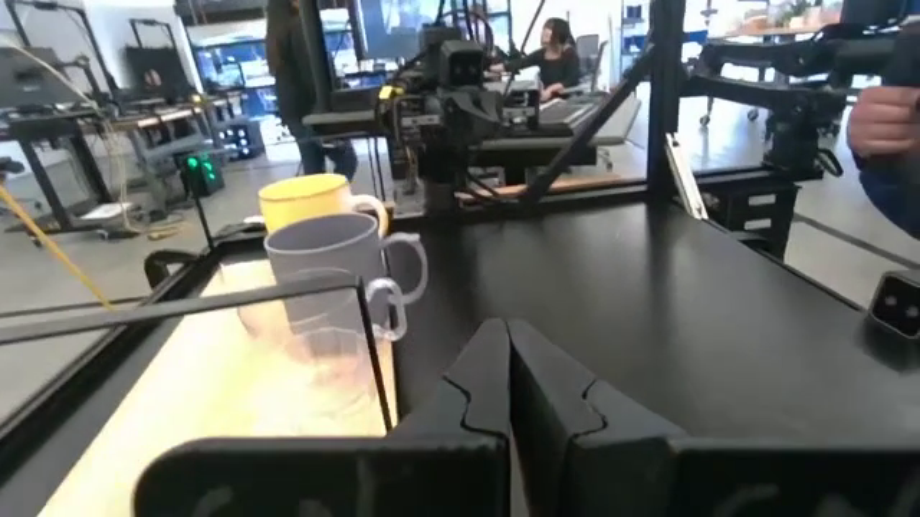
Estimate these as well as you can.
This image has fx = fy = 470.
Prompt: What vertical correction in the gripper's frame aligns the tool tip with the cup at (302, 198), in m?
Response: 0.034 down

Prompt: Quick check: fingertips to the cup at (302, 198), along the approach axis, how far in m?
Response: 0.322

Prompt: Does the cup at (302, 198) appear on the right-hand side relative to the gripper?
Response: No.

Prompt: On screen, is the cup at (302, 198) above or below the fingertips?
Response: Above.

